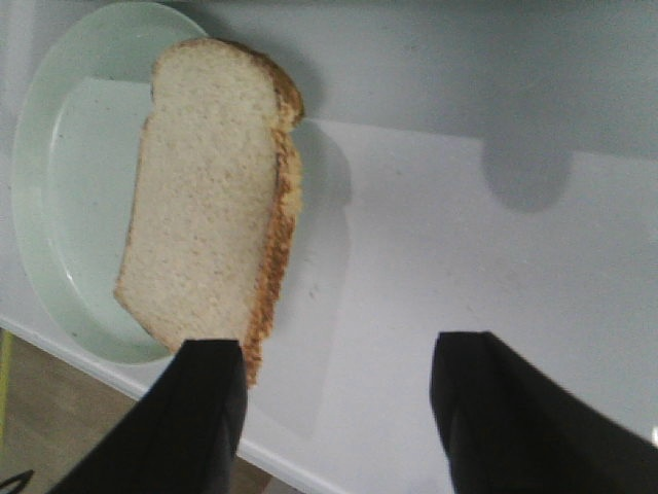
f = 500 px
**Question:** What depth does the camera see point [202, 248] at in cm? Round it.
**Answer:** 23 cm

**Question:** What depth does the camera see point [358, 419] at in cm? Round it.
**Answer:** 23 cm

**Question:** What depth does the camera see point [188, 148] at in cm? Round it.
**Answer:** 23 cm

**Question:** What depth does the camera see point [372, 39] at in cm? Round it.
**Answer:** 22 cm

**Question:** What depth does the camera see point [512, 251] at in cm? Round it.
**Answer:** 20 cm

**Question:** What depth does the camera see point [449, 141] at in cm? Round it.
**Answer:** 21 cm

**Question:** What depth does the camera see point [253, 97] at in cm? Round it.
**Answer:** 21 cm

**Question:** Give an estimate of the distance between point [449, 141] and point [372, 39]. In cm, please. Round it.
**Answer:** 6 cm

